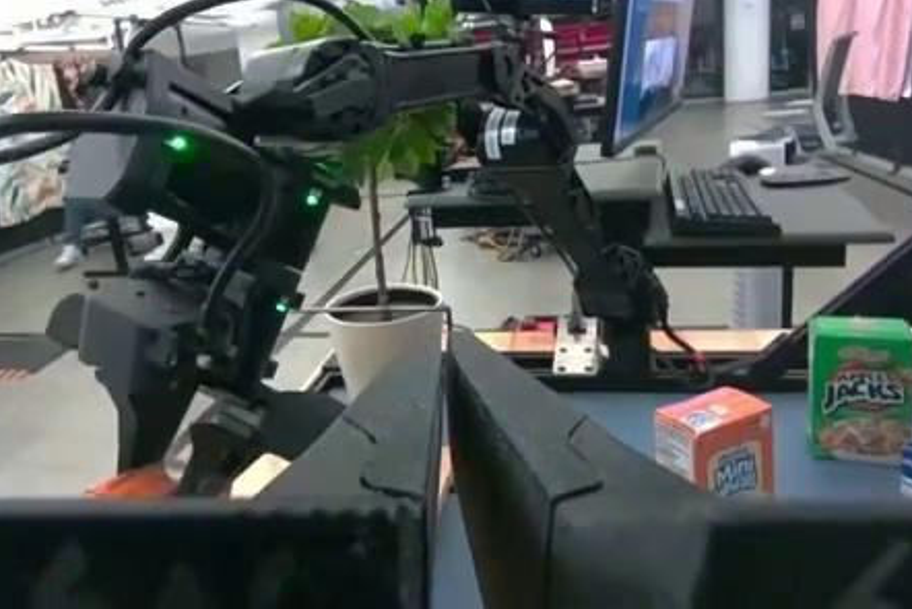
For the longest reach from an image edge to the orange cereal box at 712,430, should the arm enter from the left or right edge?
Left.

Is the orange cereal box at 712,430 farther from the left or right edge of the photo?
Left.

